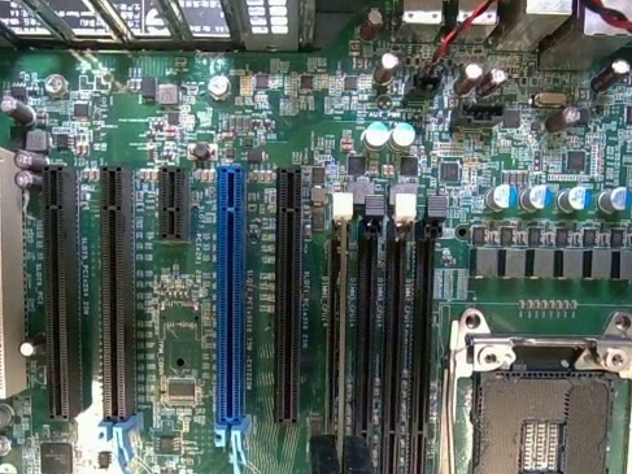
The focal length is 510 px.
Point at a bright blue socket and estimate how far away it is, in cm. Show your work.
Location: (229, 296)
Edge pixels: (230, 165), (230, 429)
Size in pixels = 429 - 165 = 264 px
Actual size ≈ 9.1 cm
Distance = focal length · actual size / size in pixels = 510 · 9.1 / 264 = 17.6 cm
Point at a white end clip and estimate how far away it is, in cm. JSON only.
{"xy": [340, 205], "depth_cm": 17.0}
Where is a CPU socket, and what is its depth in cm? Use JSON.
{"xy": [549, 438], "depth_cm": 18.9}
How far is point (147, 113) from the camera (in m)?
0.18
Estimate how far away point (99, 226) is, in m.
0.18
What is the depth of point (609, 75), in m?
0.17
